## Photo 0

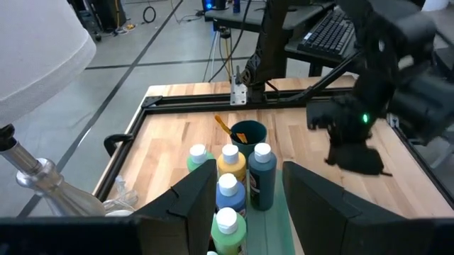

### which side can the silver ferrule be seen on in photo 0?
left

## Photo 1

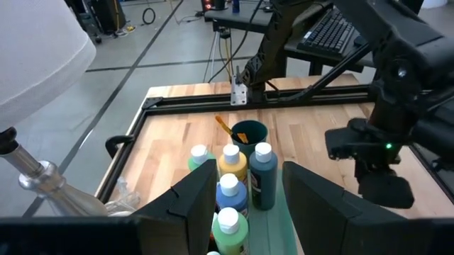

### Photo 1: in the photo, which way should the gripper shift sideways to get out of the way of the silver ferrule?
right

